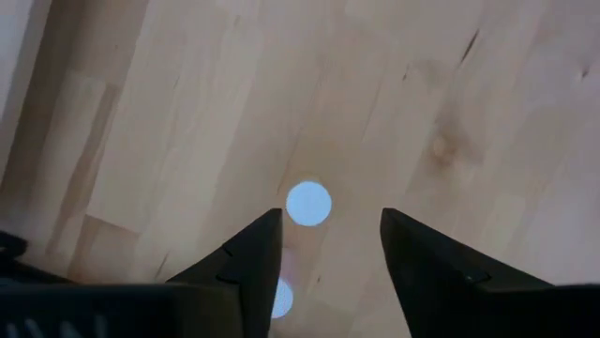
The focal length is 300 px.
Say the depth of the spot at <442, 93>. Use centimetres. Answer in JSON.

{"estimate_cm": 23.0}

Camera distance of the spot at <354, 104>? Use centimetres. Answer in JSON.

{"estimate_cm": 23.3}

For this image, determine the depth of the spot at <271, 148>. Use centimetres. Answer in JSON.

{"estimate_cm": 23.7}

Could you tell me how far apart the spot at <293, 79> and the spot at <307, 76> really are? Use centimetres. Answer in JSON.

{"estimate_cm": 1.0}

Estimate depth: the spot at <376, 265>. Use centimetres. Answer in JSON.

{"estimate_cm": 24.5}

